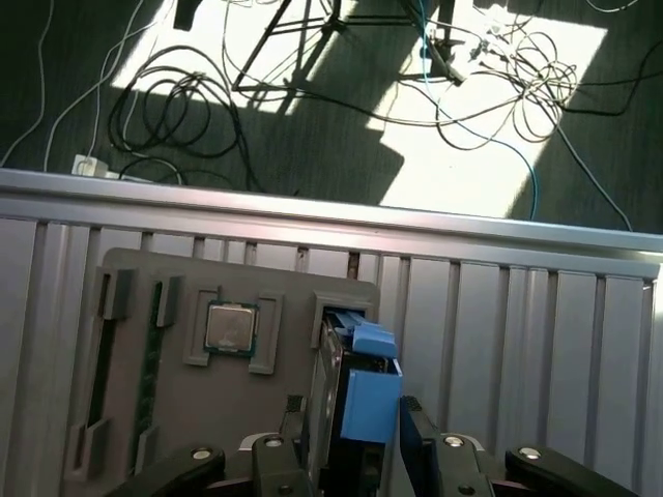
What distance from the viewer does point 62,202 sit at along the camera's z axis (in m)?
0.312

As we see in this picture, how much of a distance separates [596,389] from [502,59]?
3.784 ft

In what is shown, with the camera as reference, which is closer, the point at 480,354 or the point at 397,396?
the point at 397,396

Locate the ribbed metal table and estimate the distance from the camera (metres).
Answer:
(518,331), 0.321 metres

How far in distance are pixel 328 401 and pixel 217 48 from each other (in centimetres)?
124.4

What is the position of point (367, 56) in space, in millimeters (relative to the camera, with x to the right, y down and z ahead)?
(104, -576, 1187)

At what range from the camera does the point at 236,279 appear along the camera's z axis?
0.303 meters

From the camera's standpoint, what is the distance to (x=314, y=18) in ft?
3.894

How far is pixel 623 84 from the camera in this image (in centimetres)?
121.1

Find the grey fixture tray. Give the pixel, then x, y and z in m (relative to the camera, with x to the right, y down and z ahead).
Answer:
[281, 285], at (-0.037, 0.023, 0.305)

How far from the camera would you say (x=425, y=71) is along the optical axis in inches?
46.92

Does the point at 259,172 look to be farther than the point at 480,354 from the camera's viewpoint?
Yes

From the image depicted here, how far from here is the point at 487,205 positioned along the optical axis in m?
1.187

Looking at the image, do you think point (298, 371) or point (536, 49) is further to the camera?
point (536, 49)

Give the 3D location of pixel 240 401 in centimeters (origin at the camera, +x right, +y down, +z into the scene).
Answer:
(-6.7, 10.8, 30.0)

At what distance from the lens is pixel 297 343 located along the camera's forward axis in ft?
0.994

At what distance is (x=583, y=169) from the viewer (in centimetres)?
119.8

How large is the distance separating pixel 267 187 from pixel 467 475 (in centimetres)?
111.4

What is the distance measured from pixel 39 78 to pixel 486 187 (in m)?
1.325
